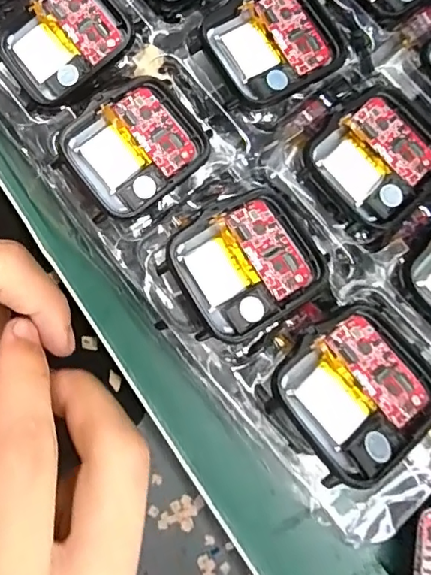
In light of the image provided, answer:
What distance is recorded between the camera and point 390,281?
17.9 cm

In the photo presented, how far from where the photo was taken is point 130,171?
16.0cm

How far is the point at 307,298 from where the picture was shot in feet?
0.547

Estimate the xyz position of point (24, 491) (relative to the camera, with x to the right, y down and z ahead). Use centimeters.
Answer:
(-5.2, 5.1, 14.3)

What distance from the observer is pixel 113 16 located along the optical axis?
0.153 meters

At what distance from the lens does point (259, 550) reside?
0.235 metres

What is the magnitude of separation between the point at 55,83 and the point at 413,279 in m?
0.133

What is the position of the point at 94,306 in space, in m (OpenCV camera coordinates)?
(-0.053, 0.006, 0.222)

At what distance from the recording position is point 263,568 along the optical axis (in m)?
0.236

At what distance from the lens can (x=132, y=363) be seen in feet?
0.745

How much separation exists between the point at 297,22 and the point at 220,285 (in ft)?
0.304

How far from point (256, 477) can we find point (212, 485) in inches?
0.69

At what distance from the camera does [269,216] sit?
0.170 metres

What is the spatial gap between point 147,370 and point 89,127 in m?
0.112

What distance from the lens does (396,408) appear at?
17.4 cm

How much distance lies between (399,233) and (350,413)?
57 mm

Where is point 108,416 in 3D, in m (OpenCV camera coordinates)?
(-0.035, 0.037, 0.169)
